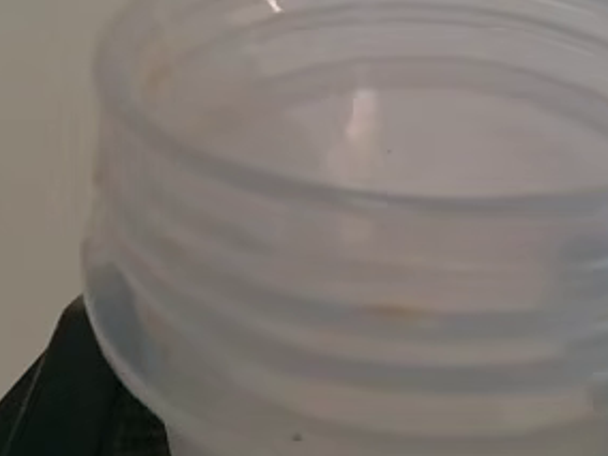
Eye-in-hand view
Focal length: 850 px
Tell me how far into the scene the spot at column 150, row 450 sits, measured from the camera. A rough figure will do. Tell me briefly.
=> Its depth is about 70 millimetres.
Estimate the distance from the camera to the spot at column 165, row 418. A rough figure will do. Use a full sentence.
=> The camera is 71 millimetres from the spot at column 165, row 418.
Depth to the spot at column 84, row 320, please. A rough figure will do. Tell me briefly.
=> It's about 72 millimetres away.
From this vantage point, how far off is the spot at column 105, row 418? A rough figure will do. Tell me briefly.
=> I'd estimate 65 millimetres.
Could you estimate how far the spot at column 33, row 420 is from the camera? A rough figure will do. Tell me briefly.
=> That's 65 millimetres.
